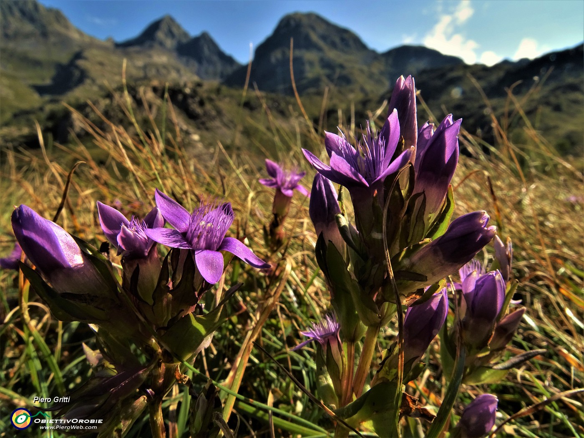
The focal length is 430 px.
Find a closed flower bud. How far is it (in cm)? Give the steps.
Pixel: (447, 251)
Opposite edges: (398, 288), (488, 220)
Span in pixels = √((488 - 398)² + (288 - 220)²) = 113 px
Real span ≈ 2.2 cm
Distance from the camera = focal length × real span / span in pixels = 430 × 2.2 / 113 = 8.4 cm
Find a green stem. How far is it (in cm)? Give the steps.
Pixel: (366, 359)
Opposite edges: (356, 396), (375, 325)
Span in pixels = √((375 - 356)² + (396 - 325)²) = 73 px
Real span ≈ 1.6 cm
Distance from the camera = focal length × real span / span in pixels = 430 × 1.6 / 73 = 9.4 cm
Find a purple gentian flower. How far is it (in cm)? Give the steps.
Pixel: (201, 235)
Opposite edges: (156, 203), (265, 267)
Span in pixels = √((265 - 156)² + (267 - 203)²) = 126 px
Real span ≈ 2.8 cm
Distance from the camera = focal length × real span / span in pixels = 430 × 2.8 / 126 = 9.6 cm
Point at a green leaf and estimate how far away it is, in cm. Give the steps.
Pixel: (62, 302)
Opposite edges: (20, 266), (107, 320)
Span in pixels = √((107 - 20)² + (320 - 266)²) = 102 px
Real span ≈ 2.0 cm
Distance from the camera = focal length × real span / span in pixels = 430 × 2.0 / 102 = 8.4 cm
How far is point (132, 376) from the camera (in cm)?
8.7
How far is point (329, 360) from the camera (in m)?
0.10
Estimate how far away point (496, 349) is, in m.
0.11
